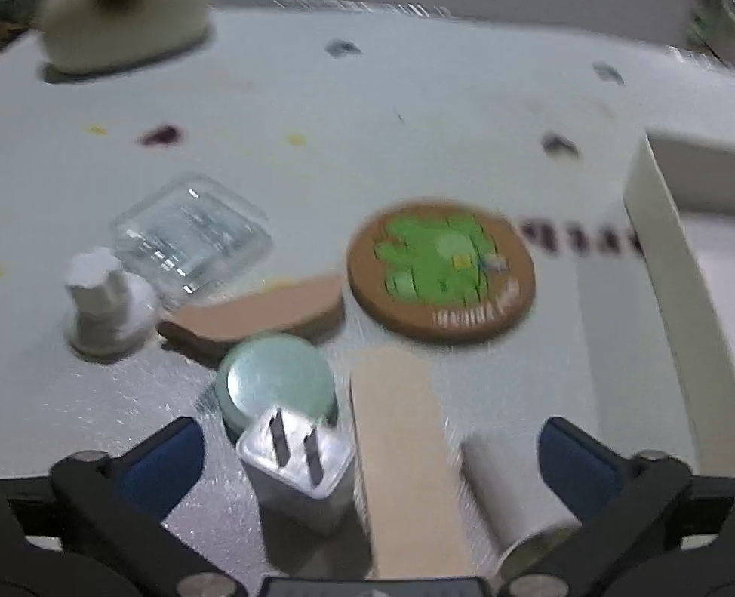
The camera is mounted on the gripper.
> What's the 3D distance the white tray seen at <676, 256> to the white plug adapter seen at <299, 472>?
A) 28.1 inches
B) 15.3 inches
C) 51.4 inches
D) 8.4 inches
D)
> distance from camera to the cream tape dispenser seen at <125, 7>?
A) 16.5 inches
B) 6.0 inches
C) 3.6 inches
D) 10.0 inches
A)
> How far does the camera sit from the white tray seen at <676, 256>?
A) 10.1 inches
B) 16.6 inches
A)
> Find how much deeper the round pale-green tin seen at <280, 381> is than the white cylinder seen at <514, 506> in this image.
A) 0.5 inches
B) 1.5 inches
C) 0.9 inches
B)
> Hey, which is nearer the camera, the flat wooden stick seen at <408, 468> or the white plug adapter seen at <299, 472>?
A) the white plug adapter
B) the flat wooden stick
A)
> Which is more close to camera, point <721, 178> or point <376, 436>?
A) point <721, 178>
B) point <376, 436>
B)
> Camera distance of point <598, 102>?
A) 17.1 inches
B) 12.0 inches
A)
